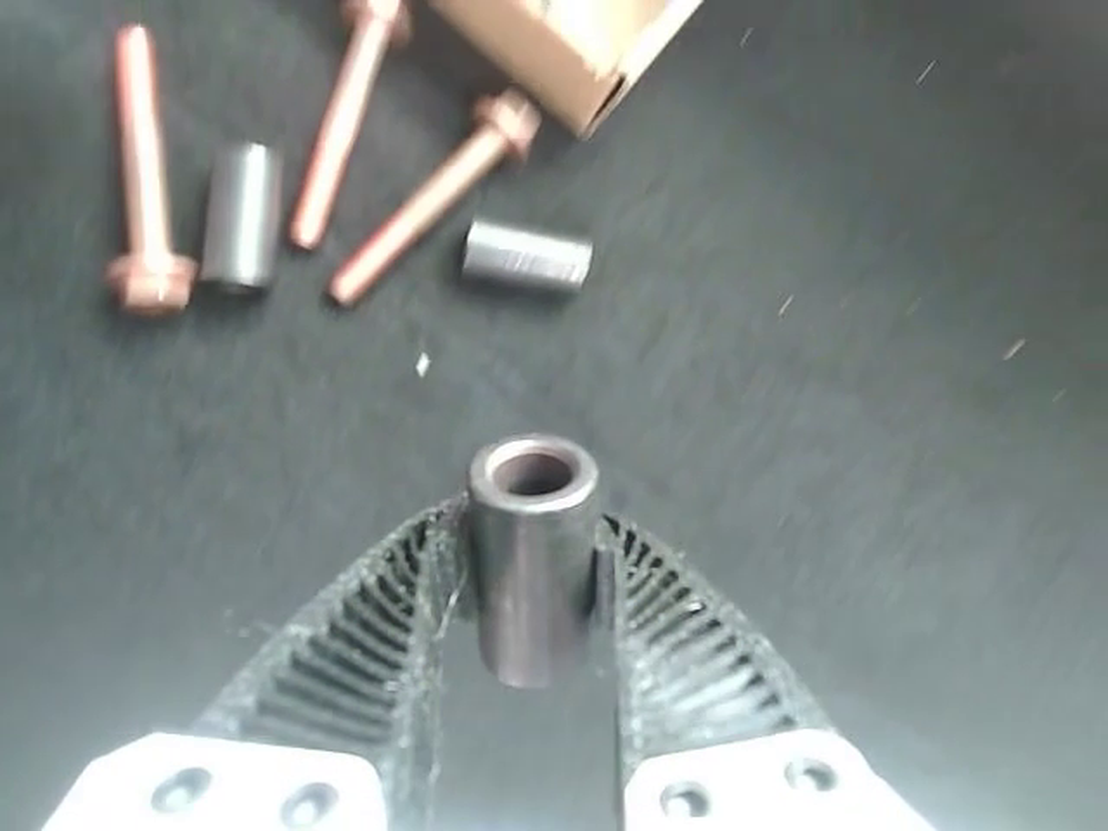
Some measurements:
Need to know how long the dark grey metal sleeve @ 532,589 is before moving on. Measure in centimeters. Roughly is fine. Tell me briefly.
The longest measurement of the dark grey metal sleeve @ 532,589 is around 4 cm.
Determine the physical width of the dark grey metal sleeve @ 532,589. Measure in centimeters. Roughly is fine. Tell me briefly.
To fit around the dark grey metal sleeve @ 532,589, the fingers should spread 2 cm.
